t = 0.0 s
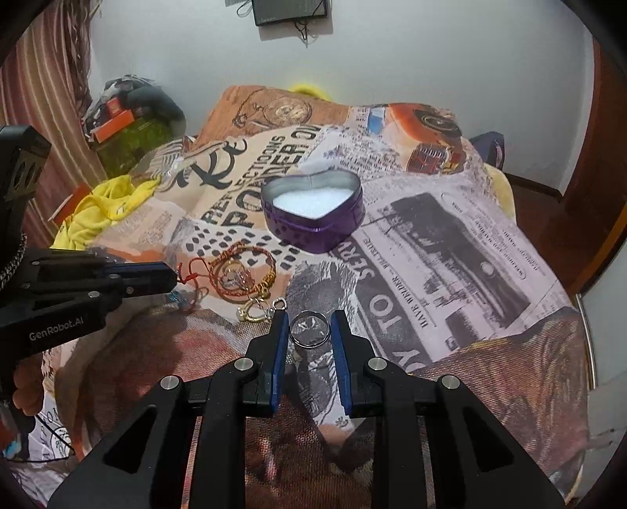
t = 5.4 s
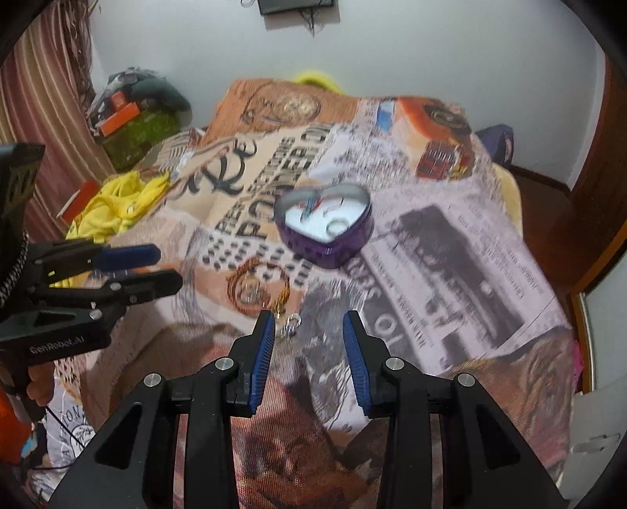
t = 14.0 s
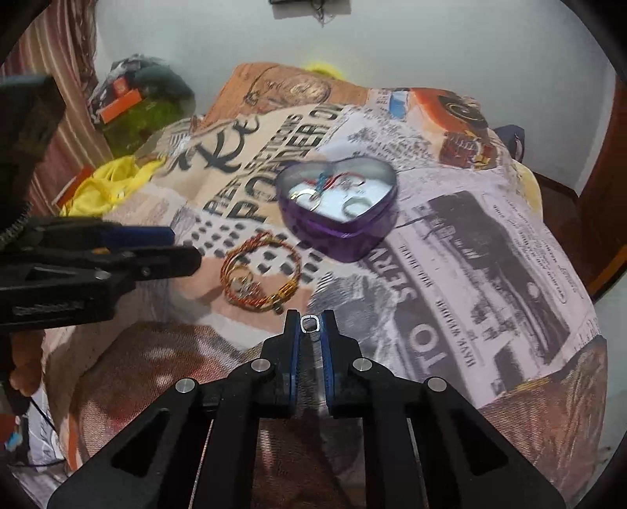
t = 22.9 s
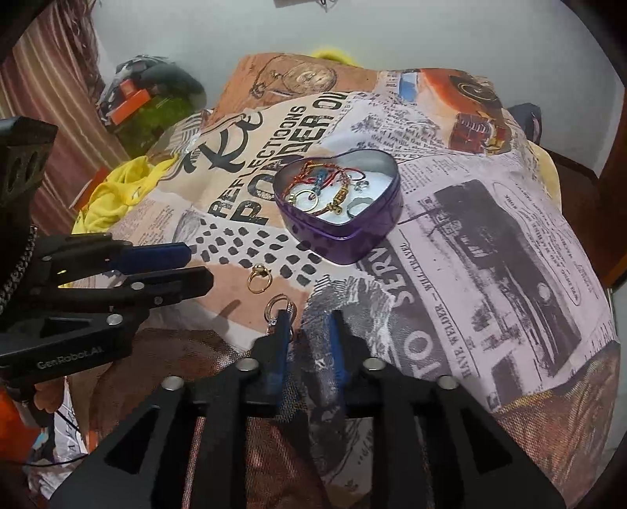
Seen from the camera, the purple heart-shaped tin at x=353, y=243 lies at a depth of six inches.
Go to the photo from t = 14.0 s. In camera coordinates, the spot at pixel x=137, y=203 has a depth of eight inches.
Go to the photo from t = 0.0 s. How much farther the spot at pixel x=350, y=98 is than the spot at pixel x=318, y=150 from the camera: thirty-three inches.
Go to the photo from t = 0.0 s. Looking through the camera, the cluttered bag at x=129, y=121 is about forty-one inches away.
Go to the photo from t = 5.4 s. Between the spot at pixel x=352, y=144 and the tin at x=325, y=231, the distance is eight inches.
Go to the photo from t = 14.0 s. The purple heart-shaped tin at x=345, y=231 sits six inches from the camera.
